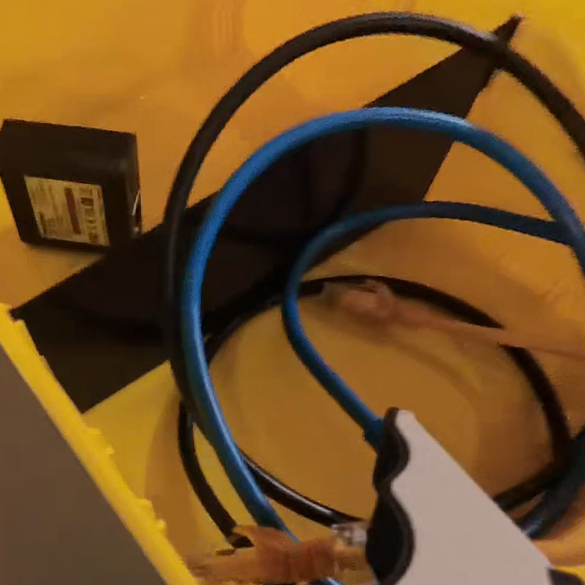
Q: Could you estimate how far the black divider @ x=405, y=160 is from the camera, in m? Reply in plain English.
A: Seen from the camera, the black divider @ x=405, y=160 lies at a depth of 0.265 meters.
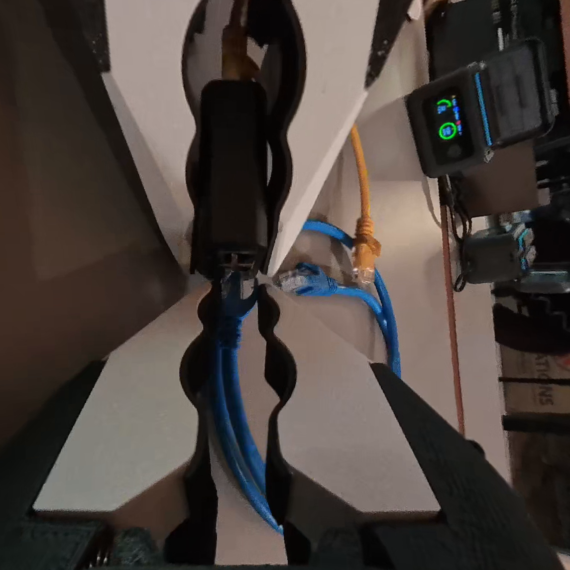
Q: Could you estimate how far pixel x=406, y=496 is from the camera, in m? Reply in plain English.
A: Seen from the camera, pixel x=406, y=496 lies at a depth of 0.066 meters.
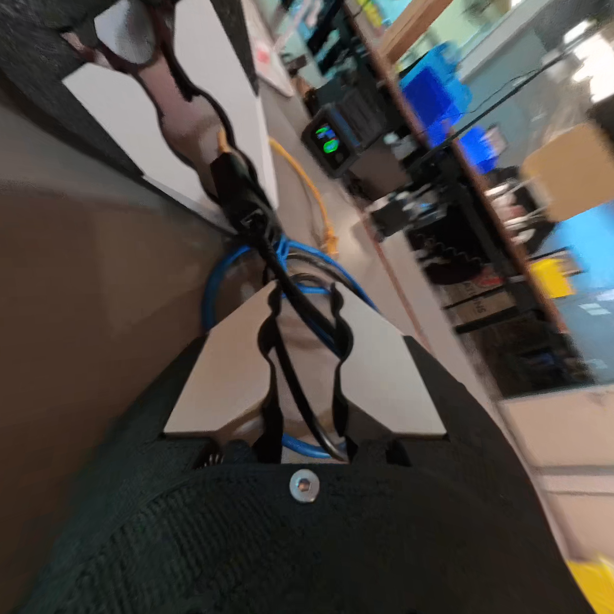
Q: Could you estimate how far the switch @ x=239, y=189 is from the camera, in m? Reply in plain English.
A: Seen from the camera, the switch @ x=239, y=189 lies at a depth of 0.154 meters.
